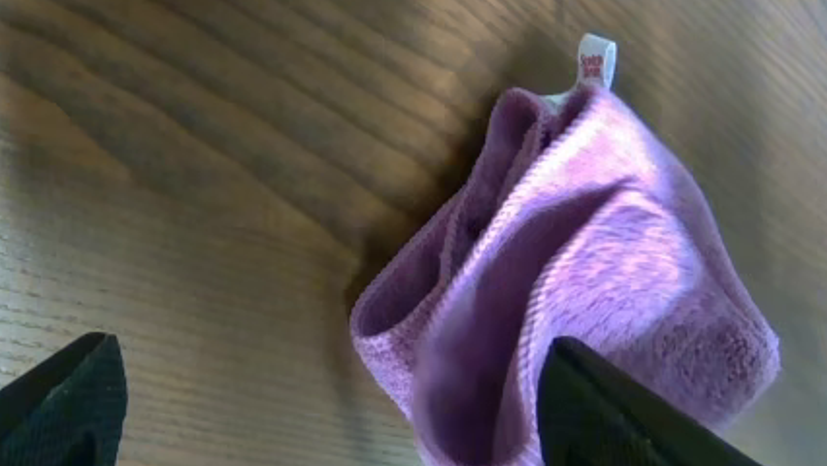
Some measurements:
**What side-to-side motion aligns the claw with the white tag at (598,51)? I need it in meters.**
Right: 0.100 m

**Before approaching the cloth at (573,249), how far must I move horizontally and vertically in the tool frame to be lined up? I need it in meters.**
Right: 0.074 m, then down: 0.037 m

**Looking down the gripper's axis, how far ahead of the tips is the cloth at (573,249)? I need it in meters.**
0.082 m

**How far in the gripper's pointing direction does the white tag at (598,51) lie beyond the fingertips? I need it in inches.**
5.9 in

